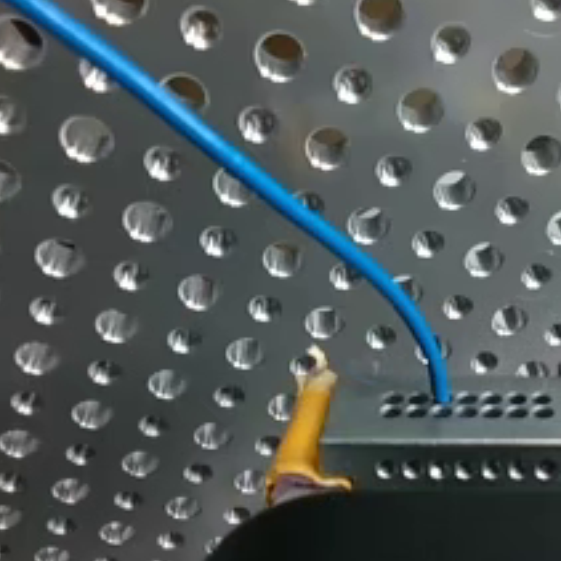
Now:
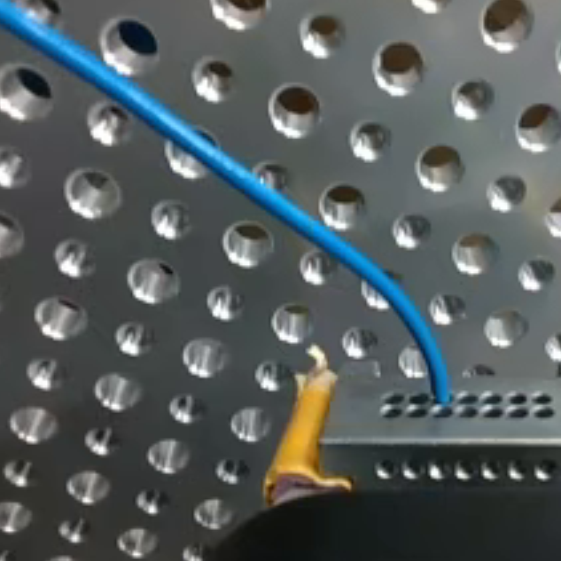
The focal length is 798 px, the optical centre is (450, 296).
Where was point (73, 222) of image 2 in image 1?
out of view
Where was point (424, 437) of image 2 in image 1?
moved
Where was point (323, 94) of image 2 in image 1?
out of view
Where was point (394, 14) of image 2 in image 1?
out of view
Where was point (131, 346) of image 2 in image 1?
out of view
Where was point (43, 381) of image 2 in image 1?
out of view
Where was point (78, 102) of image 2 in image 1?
out of view
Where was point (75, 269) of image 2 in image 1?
out of view
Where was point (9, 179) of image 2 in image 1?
out of view
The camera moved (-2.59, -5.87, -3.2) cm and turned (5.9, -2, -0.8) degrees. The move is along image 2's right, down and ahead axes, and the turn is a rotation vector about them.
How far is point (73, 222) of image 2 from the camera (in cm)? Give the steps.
Same point in image 1: out of view, so can't triangulate
Estimated depth ≈ 14.8 cm
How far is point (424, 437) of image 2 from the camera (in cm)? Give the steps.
Same point in image 1: it moved, so can't triangulate
Estimated depth ≈ 11.0 cm
